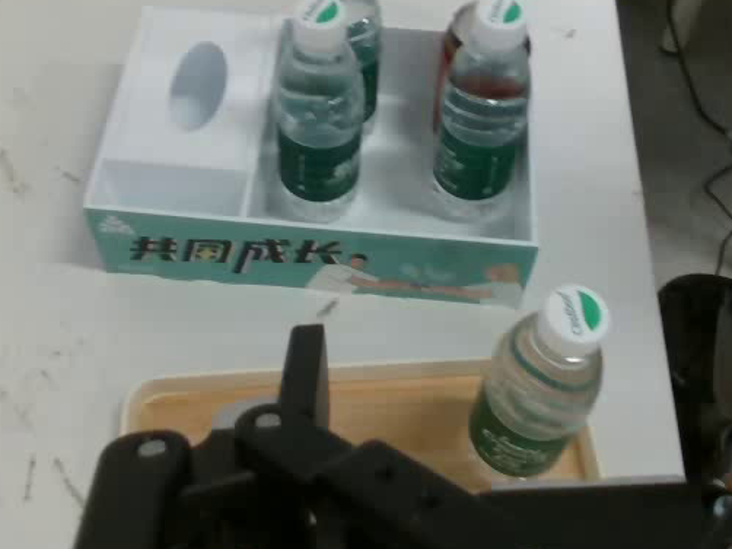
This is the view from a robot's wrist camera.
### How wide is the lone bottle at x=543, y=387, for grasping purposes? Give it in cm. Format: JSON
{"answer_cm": 5.7}

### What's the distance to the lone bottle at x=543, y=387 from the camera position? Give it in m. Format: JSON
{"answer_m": 0.448}

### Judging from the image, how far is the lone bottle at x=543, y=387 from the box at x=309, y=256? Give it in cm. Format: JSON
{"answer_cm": 20.9}

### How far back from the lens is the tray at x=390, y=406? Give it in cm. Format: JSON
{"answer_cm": 58.1}

